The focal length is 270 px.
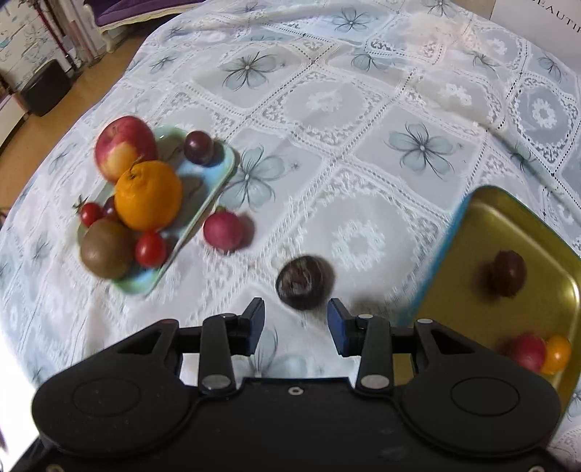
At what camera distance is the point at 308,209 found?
23.6 cm

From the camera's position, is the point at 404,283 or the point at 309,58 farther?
the point at 309,58

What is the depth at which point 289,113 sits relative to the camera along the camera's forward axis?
28.3cm

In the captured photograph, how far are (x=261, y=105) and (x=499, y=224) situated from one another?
0.292m

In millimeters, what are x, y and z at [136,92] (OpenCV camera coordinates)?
(-282, -257, 361)

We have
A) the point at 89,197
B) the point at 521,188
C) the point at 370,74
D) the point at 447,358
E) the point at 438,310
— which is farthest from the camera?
the point at 370,74

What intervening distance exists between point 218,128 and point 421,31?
0.351 metres

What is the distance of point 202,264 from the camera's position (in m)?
0.231

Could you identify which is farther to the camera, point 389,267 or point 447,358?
point 389,267

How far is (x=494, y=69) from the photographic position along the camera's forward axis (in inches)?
10.04

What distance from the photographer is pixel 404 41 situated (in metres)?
0.308

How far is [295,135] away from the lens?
0.878 feet

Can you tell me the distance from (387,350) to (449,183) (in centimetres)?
22.1

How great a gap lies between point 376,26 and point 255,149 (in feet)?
1.111

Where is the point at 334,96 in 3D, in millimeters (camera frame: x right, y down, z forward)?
(43, -170, 288)

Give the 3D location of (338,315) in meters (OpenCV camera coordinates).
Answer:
(0.017, 0.032, 0.109)

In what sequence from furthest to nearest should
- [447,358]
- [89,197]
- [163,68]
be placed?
[163,68], [89,197], [447,358]

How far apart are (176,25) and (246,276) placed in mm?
624

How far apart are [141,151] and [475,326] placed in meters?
0.346

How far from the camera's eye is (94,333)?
0.657ft

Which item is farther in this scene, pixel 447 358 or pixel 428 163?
pixel 428 163

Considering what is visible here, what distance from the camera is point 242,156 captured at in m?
0.269

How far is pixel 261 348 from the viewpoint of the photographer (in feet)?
0.643
